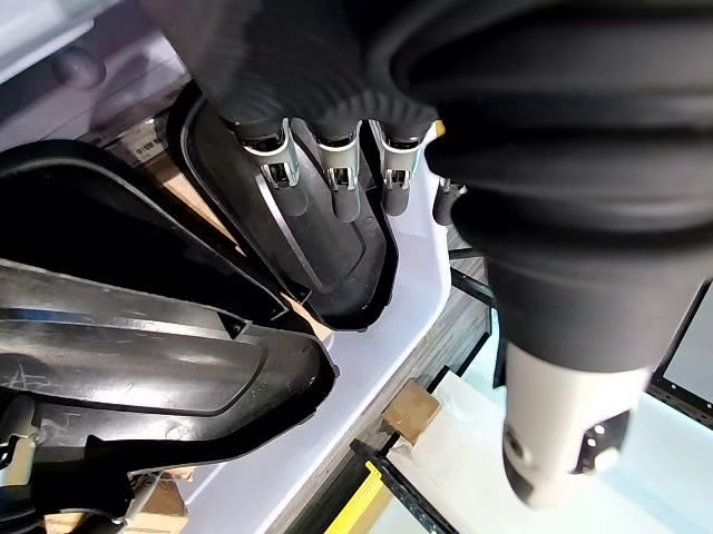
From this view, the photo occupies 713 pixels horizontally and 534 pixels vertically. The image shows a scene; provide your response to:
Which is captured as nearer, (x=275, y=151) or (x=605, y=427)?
(x=605, y=427)

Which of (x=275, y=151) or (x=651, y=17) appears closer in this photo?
(x=651, y=17)

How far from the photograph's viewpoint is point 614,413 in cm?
6.7

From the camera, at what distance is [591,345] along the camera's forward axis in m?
0.06

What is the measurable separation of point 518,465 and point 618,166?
0.07 m

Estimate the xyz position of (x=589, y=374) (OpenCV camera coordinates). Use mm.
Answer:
(40, 16, 62)

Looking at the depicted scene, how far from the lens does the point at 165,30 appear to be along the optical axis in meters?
0.07

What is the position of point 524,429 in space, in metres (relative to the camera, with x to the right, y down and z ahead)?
(0.036, 0.032, 0.078)

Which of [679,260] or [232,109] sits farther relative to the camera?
[232,109]

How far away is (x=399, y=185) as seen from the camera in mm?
158

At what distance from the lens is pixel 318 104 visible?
84 mm

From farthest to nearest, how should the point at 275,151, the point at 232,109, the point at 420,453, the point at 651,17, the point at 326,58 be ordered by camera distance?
the point at 420,453
the point at 275,151
the point at 232,109
the point at 326,58
the point at 651,17

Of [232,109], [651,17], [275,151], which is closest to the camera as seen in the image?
[651,17]

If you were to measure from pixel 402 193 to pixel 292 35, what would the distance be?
104 millimetres

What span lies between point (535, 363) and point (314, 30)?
0.244 feet

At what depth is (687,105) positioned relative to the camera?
3.9 cm

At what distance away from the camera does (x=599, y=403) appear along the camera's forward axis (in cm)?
6.6

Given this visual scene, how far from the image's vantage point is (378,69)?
0.209 feet

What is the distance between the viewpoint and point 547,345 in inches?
2.50

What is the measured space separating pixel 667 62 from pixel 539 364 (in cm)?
4.9

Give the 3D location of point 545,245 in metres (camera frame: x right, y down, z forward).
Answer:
(0.027, -0.006, 0.053)

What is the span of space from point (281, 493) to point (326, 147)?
35.4 cm

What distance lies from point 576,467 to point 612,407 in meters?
0.02
